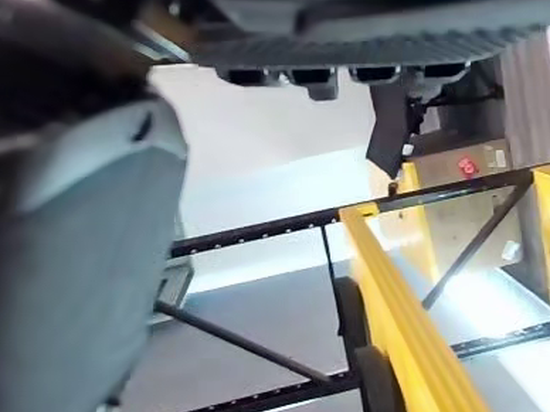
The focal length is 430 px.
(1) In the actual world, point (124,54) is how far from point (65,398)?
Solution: 5.0 centimeters.
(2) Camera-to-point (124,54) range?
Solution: 6.1 centimeters.
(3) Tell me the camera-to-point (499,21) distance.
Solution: 5.7 centimeters.
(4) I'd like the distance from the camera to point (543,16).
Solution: 5.7 centimeters.
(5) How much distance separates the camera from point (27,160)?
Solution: 4.7 centimeters.
